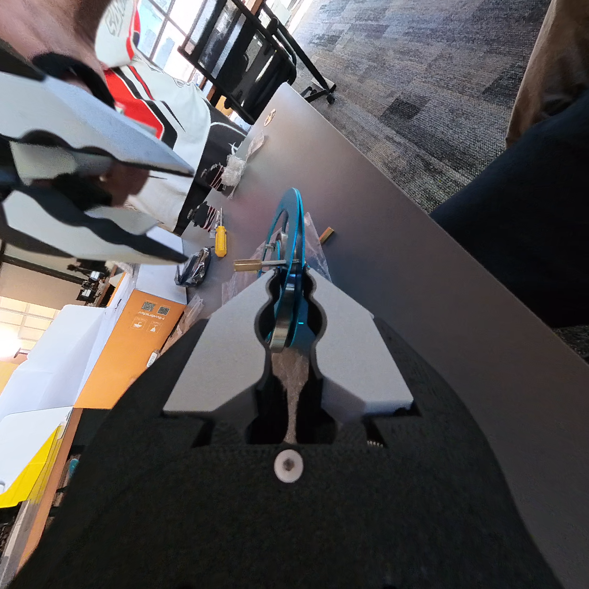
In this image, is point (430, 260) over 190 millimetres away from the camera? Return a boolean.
false
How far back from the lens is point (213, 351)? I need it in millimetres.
81
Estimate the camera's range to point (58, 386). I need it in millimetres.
662
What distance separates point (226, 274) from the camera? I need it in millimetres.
370
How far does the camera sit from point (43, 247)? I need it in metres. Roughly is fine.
0.15
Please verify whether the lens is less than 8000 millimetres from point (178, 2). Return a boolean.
true
